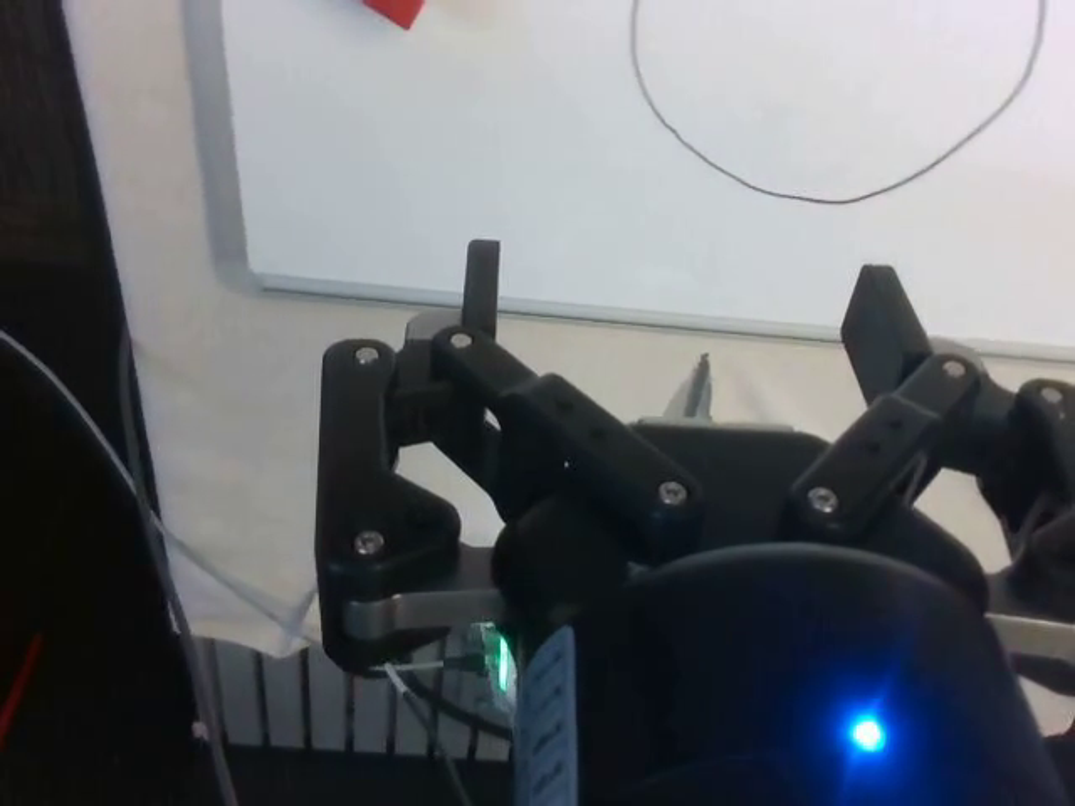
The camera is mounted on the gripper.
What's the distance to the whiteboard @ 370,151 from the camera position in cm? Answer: Approx. 57.6 centimeters.
